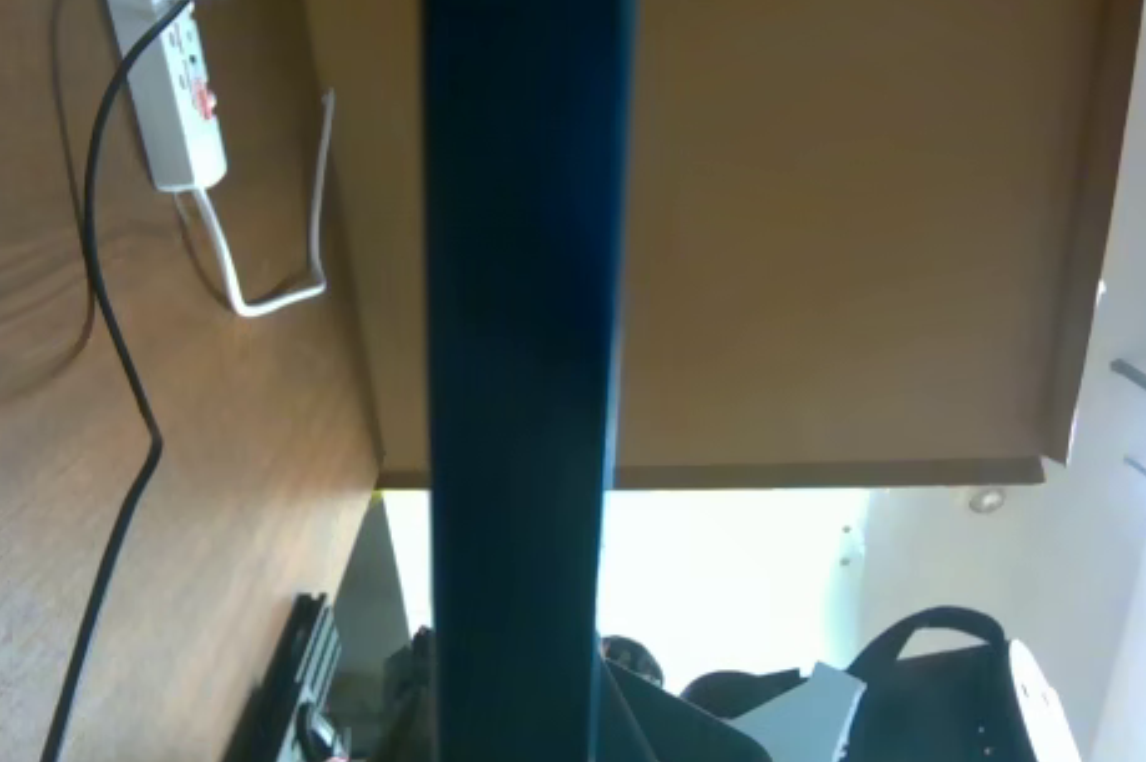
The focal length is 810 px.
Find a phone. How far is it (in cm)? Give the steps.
Pixel: (524, 312)
Opposite edges: (429, 388), (611, 388)
Apparent span = 611 - 429 = 182 px
Physical span ≈ 1.3 cm
Distance from the camera = focal length · physical span / apparent span = 810 · 1.3 / 182 = 5.8 cm
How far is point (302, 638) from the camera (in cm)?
62.8
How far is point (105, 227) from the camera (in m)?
0.409
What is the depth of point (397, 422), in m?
0.952
